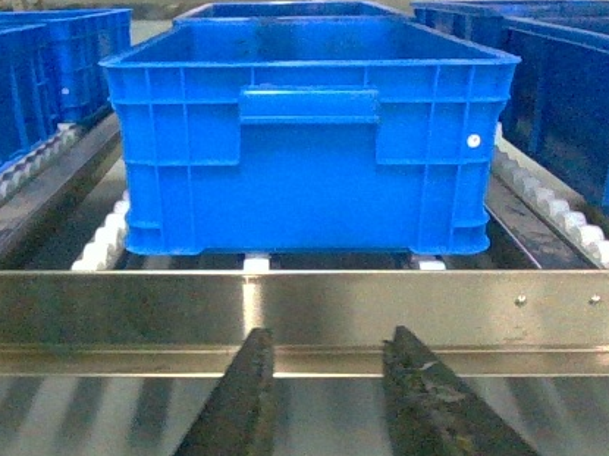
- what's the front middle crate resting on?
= white rollers on a rack
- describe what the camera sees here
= Blue plastic crates sit in lanes on a roller rack with a metal rail across the front, and two dark blurry gripper fingers show at the bottom.
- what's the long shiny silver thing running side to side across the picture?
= It's a metal rail along the front of the rack.
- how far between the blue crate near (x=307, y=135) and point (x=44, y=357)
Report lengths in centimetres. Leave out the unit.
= 28.0
